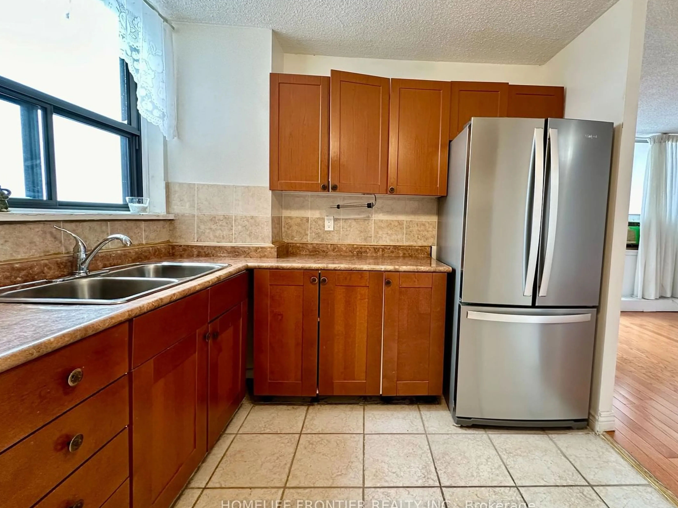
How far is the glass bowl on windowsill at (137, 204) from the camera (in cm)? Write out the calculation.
Opposite edges: (125, 200), (149, 200)
True span ~ 14.7 cm
Span in pixels = 149 - 125 = 24 px
Focal length ~ 300 px
Distance = focal length * true span / span in pixels = 300 * 14.7 / 24 = 183.8 cm
